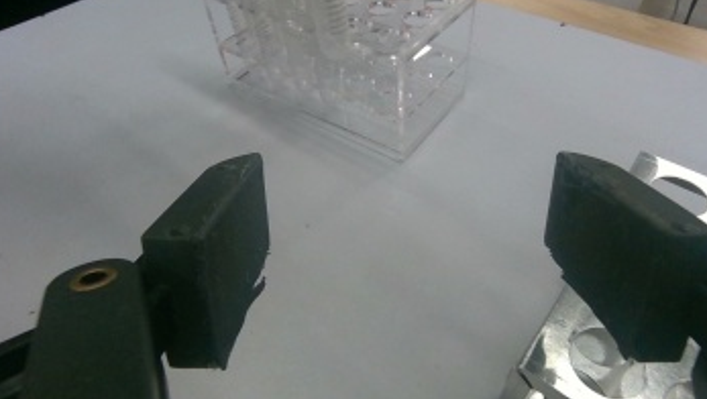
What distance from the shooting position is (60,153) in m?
0.291

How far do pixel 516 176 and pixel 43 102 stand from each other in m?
0.333

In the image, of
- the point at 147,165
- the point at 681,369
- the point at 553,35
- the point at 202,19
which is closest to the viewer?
the point at 681,369

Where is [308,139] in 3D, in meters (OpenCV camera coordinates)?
(-0.028, -0.039, 0.286)

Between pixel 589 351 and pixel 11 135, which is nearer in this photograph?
pixel 589 351

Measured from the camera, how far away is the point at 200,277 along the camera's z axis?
2.78 inches

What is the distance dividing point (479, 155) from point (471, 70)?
9.3cm

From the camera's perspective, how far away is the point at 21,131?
12.15 inches

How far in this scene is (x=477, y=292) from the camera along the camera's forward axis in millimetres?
208

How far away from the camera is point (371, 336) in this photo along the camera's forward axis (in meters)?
0.198

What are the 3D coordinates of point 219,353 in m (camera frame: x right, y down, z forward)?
(-0.022, 0.025, 0.075)

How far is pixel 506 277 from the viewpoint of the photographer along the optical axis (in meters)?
0.212

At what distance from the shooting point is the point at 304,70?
27.3 centimetres

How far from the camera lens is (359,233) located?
235 millimetres

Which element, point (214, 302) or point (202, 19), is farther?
point (202, 19)

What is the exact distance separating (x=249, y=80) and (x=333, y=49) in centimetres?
10.5

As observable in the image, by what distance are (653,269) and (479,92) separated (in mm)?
256
